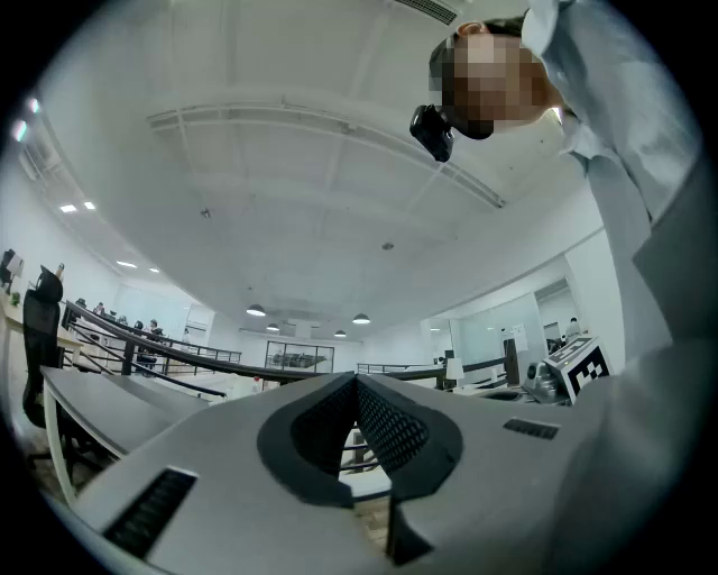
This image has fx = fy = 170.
[request] Which one is closer up, the spot at pixel (x=500, y=288) or the spot at pixel (x=365, y=317)? Answer in a sentence.
[reply] Measured from the camera, the closer of the spot at pixel (x=500, y=288) and the spot at pixel (x=365, y=317) is the spot at pixel (x=500, y=288).
[request] Which one is closer up, the spot at pixel (x=252, y=183) or the spot at pixel (x=376, y=237)? Answer in a sentence.
[reply] Measured from the camera, the closer of the spot at pixel (x=252, y=183) and the spot at pixel (x=376, y=237) is the spot at pixel (x=252, y=183).
[request] Which one is closer up, the spot at pixel (x=298, y=192) or the spot at pixel (x=210, y=237)? Answer in a sentence.
[reply] Measured from the camera, the closer of the spot at pixel (x=298, y=192) and the spot at pixel (x=210, y=237) is the spot at pixel (x=298, y=192).
[request] Find the real distance, not the image one, between the spot at pixel (x=210, y=237) and the spot at pixel (x=252, y=183). Answer in a sentence.
[reply] The spot at pixel (x=210, y=237) and the spot at pixel (x=252, y=183) sit about 6.7 feet from each other.
